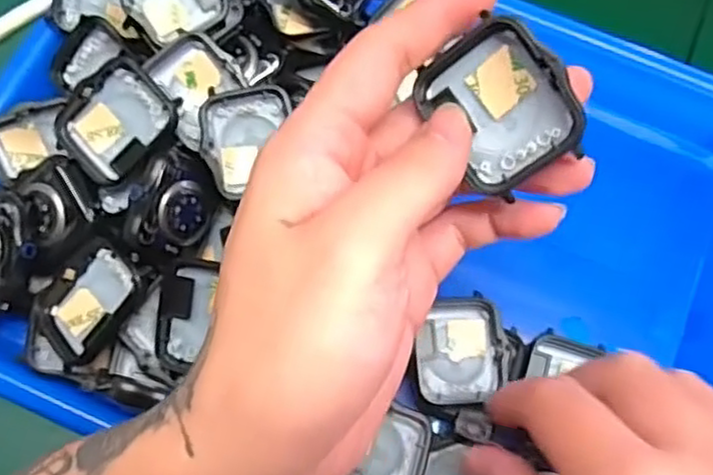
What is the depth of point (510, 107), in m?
0.200
